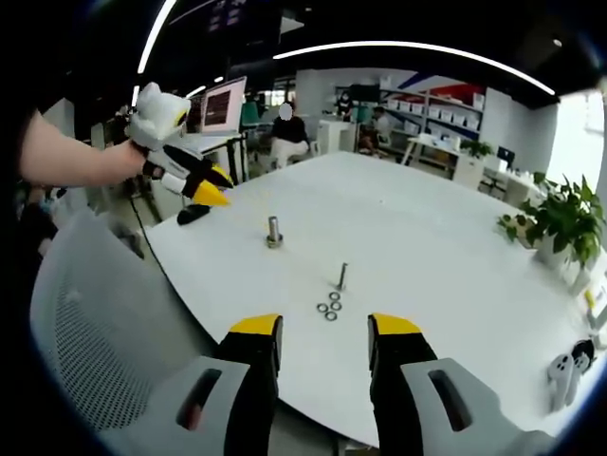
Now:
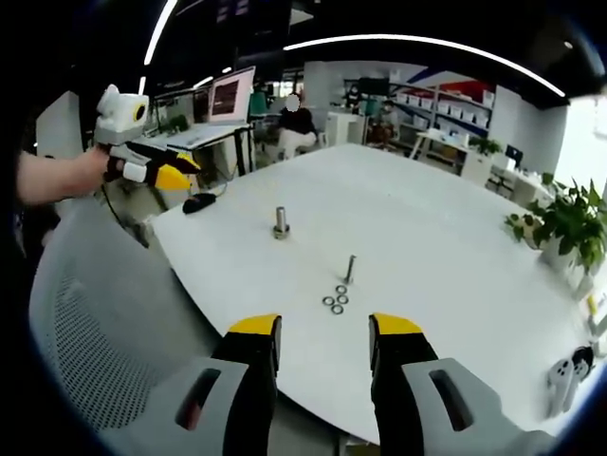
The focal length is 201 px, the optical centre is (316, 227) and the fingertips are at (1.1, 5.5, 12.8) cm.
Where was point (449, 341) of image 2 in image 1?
[447, 342]
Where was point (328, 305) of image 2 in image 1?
[322, 312]
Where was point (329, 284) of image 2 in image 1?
[322, 291]
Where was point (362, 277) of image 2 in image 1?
[355, 284]
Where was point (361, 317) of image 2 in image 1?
[355, 323]
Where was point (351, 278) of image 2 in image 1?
[343, 285]
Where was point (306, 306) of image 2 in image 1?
[300, 313]
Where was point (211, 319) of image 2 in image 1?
[207, 327]
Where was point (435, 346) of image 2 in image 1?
[433, 346]
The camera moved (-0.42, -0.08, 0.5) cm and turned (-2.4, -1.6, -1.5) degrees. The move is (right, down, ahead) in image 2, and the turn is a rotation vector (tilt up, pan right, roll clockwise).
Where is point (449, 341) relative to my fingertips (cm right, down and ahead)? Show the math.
In image 1: (447, 342)
Lens distortion: too large to triangulate
Depth by eye ≈ 22.5 cm
Right of the camera ≈ 20.7 cm
Down from the camera ≈ 17.7 cm
From the fingertips = (right, down, depth) − fingertips = (20.7, 17.7, 22.5) − (1.1, 5.5, 12.8) = (19.6, 12.2, 9.7) cm
Would closing now pinch that exact spot? no
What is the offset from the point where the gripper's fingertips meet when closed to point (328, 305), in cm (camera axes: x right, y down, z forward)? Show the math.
In image 1: (322, 312)
Lens distortion: small
Corrected for the turn = (322, 312) rotated by (2.4, 1.6, 1.5) degrees = (325, 303)
Shift in x = 325 − 328 = -3 px, too small to triangulate
Depth by eye ≈ 29.2 cm
Right of the camera ≈ 1.9 cm
Down from the camera ≈ 12.0 cm
From the fingertips = (right, down, depth) − fingertips = (1.9, 12.0, 29.2) − (1.1, 5.5, 12.8) = (0.8, 6.5, 16.4) cm
Would closing now pinch that exact spot? no
